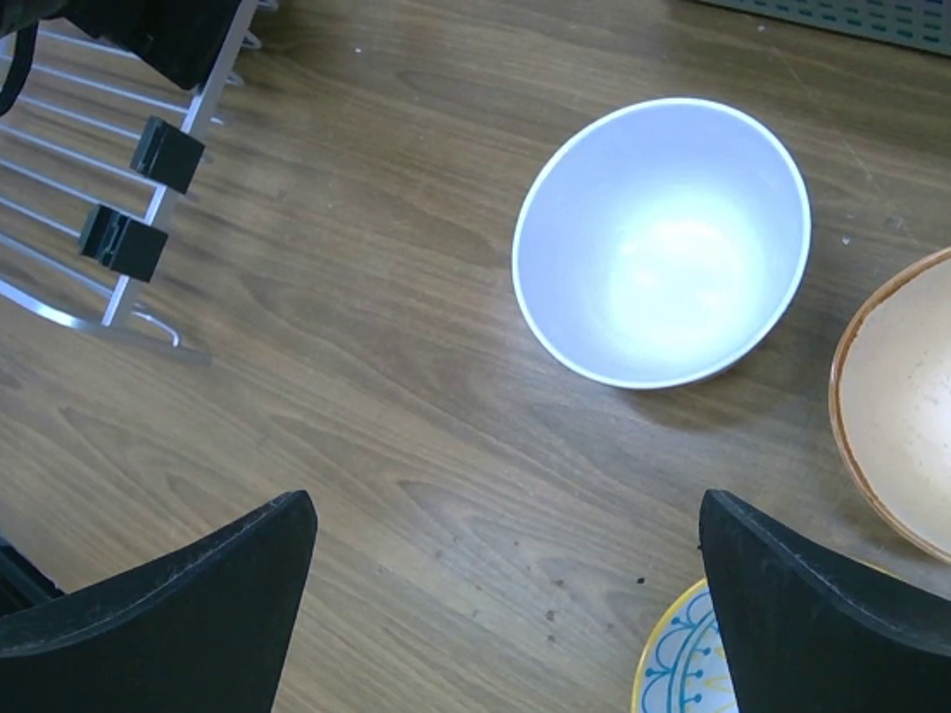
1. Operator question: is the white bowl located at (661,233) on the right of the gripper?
Yes
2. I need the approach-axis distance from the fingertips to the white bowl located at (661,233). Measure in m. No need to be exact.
Counting only the direction the gripper points, the white bowl located at (661,233) is ahead of the jaw tips by 0.19 m.
